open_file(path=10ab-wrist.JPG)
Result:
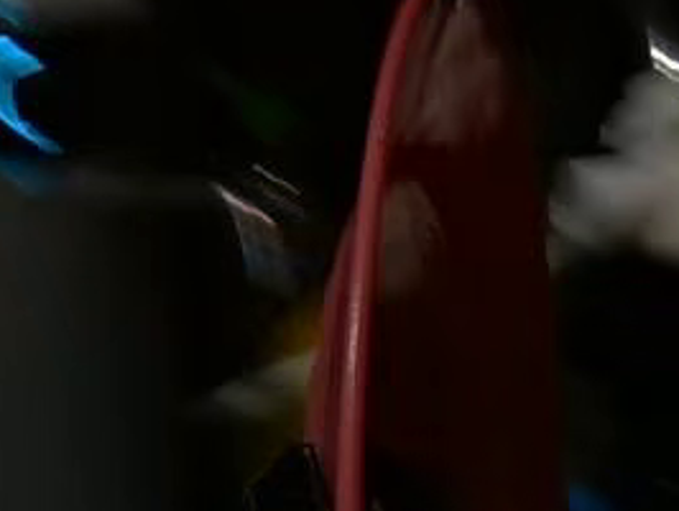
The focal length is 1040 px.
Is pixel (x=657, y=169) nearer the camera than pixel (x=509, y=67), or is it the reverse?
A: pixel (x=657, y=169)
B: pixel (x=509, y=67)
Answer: B
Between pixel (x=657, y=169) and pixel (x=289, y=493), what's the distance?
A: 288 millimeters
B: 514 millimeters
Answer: A
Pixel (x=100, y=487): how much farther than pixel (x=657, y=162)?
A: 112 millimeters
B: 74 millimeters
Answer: A
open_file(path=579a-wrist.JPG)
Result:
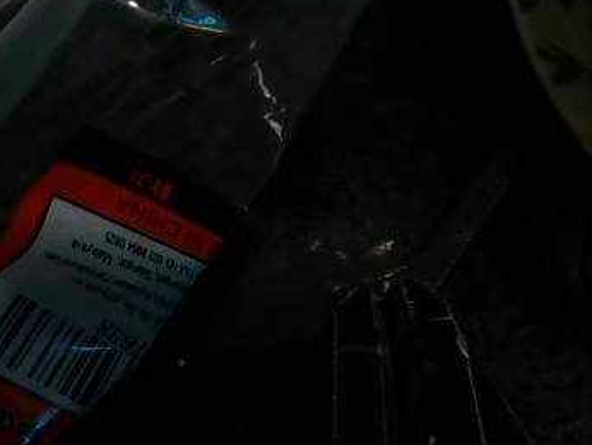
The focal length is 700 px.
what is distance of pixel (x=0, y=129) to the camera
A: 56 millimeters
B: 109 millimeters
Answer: B
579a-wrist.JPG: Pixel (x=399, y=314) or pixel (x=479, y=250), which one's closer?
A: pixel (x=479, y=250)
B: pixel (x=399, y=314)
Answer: B
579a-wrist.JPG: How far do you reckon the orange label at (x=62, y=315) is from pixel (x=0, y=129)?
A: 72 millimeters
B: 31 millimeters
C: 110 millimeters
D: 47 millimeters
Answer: B
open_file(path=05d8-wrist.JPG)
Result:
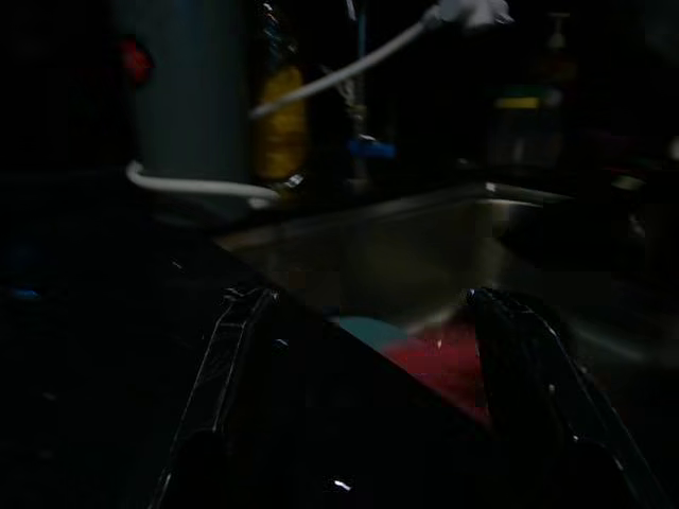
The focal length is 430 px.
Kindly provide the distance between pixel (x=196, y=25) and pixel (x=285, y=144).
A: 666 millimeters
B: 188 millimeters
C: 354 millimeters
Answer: B
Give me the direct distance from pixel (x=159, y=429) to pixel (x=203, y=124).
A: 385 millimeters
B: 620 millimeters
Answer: A
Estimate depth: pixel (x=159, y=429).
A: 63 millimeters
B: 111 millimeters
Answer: A
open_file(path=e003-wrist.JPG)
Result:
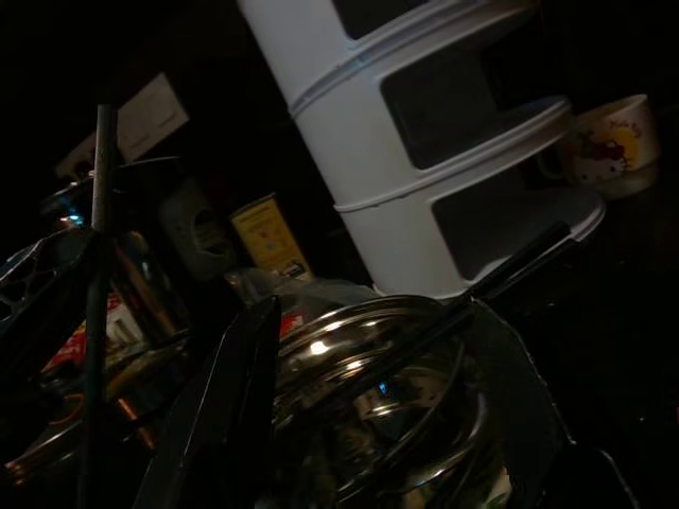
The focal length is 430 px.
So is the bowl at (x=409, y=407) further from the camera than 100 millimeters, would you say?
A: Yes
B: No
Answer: A
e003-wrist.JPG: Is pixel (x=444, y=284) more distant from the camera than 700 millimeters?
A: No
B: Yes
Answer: A
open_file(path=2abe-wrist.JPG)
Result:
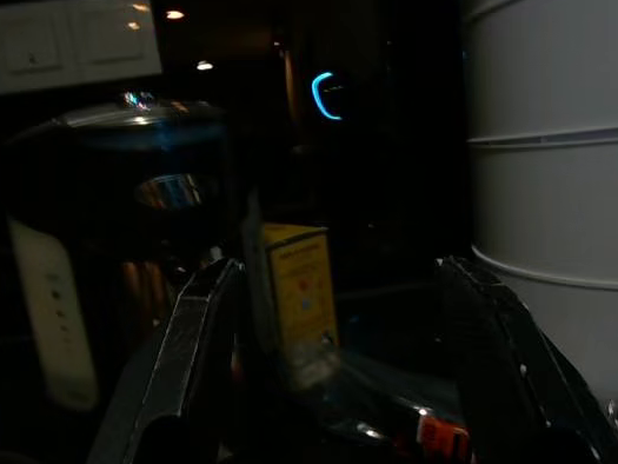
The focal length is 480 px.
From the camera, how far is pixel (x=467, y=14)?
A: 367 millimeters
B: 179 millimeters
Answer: A
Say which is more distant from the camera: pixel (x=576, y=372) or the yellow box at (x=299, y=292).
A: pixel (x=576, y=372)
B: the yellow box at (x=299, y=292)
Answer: B
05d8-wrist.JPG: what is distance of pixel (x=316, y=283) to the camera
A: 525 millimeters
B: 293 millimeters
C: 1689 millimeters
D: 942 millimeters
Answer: A
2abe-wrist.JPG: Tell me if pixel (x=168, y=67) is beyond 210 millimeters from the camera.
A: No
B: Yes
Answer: B
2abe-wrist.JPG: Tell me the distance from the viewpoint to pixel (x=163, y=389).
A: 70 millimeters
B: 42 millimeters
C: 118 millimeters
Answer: A
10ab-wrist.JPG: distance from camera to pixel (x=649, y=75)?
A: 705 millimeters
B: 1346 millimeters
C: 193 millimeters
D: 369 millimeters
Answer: D
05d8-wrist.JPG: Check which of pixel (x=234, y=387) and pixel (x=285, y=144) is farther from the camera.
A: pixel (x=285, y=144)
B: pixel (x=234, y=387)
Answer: A
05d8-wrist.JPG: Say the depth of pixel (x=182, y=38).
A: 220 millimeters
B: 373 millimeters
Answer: B
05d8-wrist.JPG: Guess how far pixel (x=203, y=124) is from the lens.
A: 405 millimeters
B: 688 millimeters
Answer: A
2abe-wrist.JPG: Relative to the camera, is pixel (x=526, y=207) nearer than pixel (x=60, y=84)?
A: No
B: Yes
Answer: B
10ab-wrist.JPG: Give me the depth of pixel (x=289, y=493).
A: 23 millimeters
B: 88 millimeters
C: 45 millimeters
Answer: B
